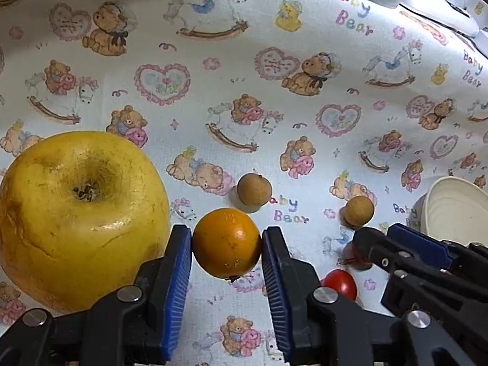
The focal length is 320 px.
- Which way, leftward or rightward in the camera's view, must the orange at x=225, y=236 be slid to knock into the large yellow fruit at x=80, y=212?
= leftward
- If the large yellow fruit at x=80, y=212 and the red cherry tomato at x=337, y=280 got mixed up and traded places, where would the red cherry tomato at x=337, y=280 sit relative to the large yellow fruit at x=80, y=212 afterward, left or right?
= left
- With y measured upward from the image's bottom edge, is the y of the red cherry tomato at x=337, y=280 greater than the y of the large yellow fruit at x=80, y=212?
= no
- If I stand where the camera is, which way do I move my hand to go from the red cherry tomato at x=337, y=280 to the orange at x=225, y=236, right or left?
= left
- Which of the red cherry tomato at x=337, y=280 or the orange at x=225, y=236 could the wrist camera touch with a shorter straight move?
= the orange
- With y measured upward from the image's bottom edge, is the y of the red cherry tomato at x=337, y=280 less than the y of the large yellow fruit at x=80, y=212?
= yes
